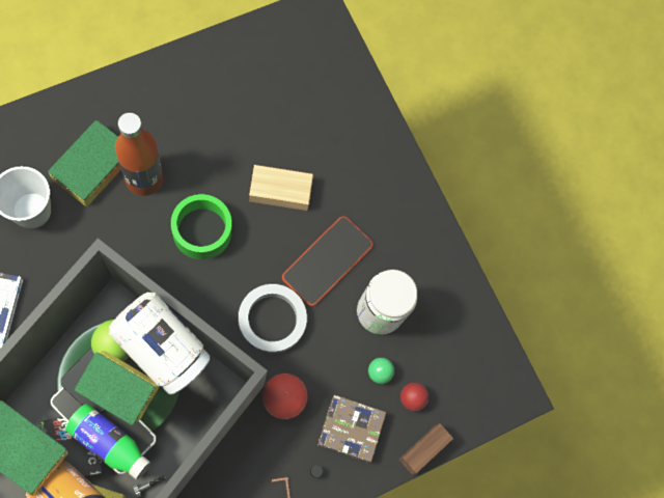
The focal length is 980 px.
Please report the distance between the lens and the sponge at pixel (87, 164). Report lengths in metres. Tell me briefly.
Roughly 1.52 metres.

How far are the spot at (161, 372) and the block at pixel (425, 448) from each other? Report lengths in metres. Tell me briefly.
Straight line: 0.42 metres.

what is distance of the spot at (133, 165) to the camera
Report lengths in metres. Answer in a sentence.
It's 1.42 metres away.

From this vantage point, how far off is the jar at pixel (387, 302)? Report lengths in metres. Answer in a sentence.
I'd say 1.41 metres.

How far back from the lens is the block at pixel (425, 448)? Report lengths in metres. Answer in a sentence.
The depth is 1.46 metres.

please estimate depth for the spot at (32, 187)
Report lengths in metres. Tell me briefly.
About 1.52 metres.

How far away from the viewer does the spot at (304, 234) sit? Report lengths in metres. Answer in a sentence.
I'd estimate 1.57 metres.

